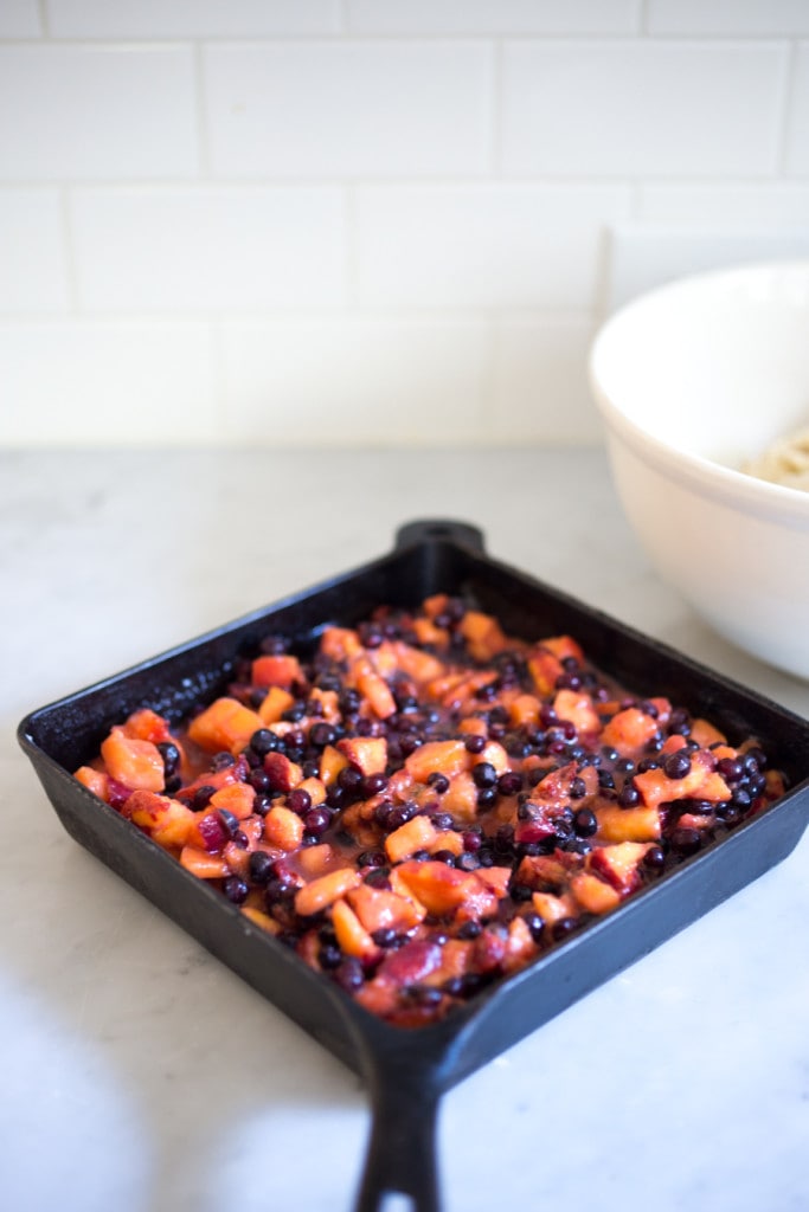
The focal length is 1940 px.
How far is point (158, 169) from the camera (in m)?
0.924
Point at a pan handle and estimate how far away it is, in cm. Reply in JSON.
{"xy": [440, 534], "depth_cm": 85.5}
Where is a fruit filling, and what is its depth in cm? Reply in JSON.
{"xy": [430, 798], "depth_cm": 72.3}
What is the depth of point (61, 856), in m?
0.738
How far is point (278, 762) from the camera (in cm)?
72.9
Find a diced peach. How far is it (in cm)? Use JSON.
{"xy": [447, 889], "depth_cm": 67.1}
